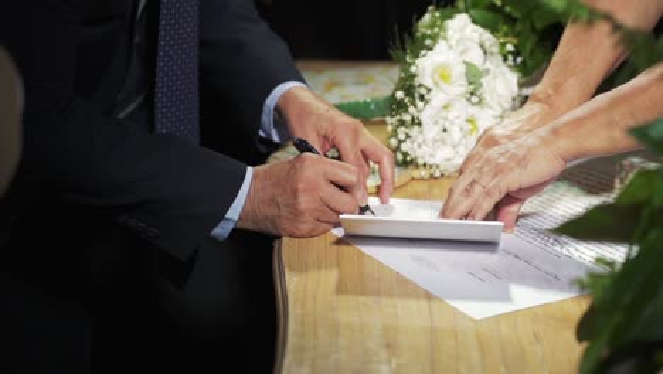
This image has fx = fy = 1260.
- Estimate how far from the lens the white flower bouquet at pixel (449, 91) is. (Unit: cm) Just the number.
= 143.2
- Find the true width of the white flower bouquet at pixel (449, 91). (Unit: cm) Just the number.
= 18.8
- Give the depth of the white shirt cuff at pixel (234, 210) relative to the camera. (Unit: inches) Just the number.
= 51.9
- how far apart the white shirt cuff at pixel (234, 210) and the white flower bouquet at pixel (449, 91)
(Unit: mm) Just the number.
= 294
